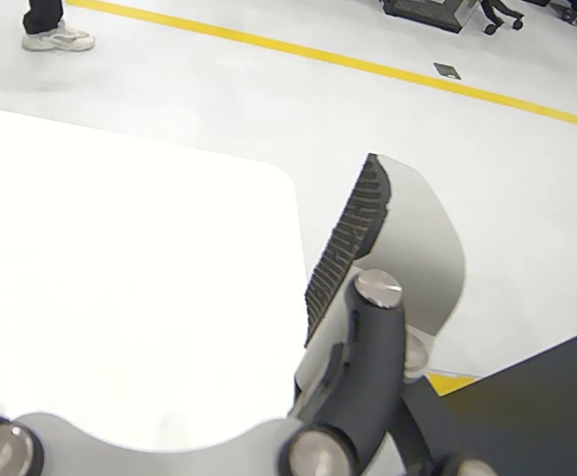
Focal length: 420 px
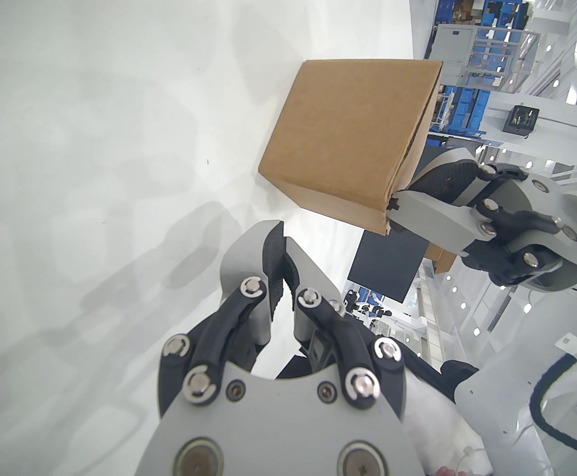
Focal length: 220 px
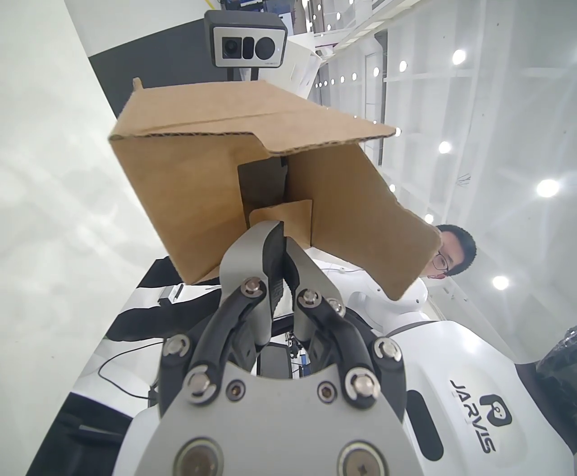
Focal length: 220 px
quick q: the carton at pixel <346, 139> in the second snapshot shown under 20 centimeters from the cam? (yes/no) Yes
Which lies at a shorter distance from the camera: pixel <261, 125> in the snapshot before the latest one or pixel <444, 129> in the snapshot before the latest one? Pixel <261, 125> in the snapshot before the latest one
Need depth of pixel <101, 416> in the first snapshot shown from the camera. 27 centimeters
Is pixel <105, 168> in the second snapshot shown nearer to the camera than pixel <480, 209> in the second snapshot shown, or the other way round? Pixel <105, 168> in the second snapshot shown
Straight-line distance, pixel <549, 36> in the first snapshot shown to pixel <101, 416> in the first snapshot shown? 368 centimeters
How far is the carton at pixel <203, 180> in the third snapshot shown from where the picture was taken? 9 centimeters
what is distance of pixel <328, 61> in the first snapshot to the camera 189 centimeters
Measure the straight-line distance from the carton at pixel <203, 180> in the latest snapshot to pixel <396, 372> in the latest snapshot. 10 centimeters
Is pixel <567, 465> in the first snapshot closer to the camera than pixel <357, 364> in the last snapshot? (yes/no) No
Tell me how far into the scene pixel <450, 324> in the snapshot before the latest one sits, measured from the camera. 557 centimeters
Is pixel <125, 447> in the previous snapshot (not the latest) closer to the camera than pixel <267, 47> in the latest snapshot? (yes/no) Yes
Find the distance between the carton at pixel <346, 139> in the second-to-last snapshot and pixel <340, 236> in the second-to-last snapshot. 29 centimeters
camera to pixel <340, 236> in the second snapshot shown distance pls 39 centimeters
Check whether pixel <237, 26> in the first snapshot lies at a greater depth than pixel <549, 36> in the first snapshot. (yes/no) No
